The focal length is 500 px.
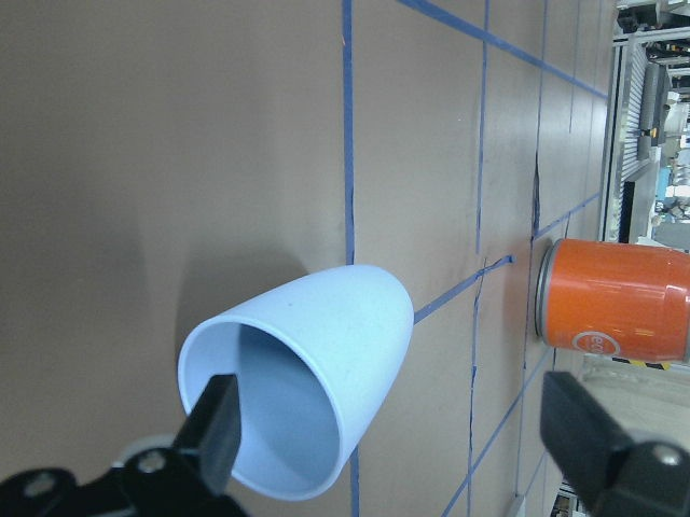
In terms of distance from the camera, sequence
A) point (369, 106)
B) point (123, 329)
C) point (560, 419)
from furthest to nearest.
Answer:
point (369, 106) → point (123, 329) → point (560, 419)

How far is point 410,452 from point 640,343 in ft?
1.489

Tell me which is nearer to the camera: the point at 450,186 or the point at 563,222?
the point at 450,186

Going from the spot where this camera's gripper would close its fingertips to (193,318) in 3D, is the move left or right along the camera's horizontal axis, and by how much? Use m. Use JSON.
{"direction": "left", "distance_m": 0.081}

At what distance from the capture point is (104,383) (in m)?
0.185

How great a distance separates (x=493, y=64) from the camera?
19.76 inches

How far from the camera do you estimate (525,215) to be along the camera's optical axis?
67.5 cm

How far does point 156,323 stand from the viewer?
0.202 m

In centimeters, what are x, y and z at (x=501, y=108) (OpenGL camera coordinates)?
(15.8, 15.9, -53.8)

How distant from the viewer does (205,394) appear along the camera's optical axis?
12.7cm

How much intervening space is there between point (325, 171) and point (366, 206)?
50 mm

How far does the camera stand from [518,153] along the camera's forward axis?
611mm

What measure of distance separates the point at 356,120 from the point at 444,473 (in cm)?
38.0

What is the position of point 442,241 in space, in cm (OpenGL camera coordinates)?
(7.7, 1.3, -44.0)

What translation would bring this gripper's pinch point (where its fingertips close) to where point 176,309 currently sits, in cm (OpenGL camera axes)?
(-8.5, 1.7, -5.0)

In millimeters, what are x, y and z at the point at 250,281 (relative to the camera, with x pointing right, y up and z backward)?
(-50, -12, -244)

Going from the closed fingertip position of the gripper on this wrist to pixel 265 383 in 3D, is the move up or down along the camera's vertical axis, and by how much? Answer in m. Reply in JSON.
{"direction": "down", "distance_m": 0.022}

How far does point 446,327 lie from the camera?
1.555 feet

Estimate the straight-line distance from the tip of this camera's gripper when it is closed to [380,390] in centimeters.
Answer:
5.5

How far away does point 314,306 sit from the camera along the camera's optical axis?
0.199 m

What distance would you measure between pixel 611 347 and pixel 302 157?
0.655 m

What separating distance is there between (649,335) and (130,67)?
2.403 ft

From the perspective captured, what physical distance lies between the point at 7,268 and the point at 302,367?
0.454 feet

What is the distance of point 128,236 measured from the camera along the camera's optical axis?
0.187 m

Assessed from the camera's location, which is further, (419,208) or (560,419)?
(419,208)

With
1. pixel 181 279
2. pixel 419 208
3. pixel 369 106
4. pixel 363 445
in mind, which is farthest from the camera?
pixel 419 208

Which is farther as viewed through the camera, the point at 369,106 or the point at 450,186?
the point at 450,186
